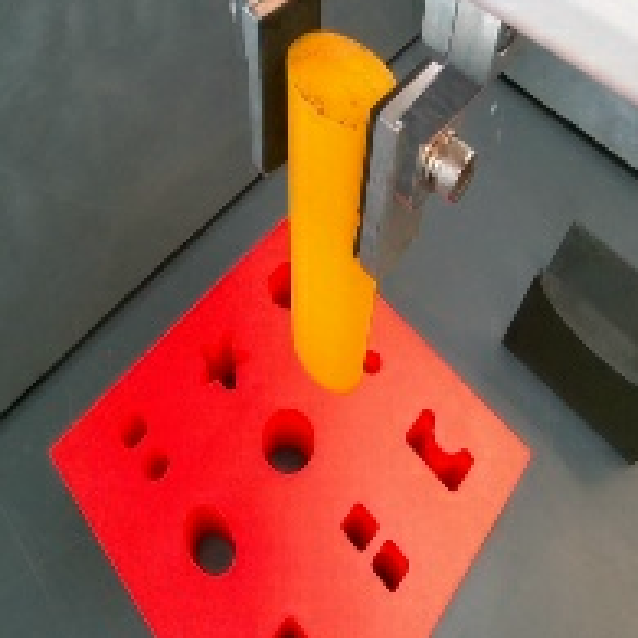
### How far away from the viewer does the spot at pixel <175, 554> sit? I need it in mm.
Depth: 311 millimeters.

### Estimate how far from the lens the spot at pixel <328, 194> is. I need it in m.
Roughly 0.145 meters.

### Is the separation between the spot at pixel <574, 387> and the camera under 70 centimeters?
yes

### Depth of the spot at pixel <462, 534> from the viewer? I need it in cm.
Approximately 32.8 centimeters.

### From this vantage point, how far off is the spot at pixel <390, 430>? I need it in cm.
That's 35.4 centimeters.

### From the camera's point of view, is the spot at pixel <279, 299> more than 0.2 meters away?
yes

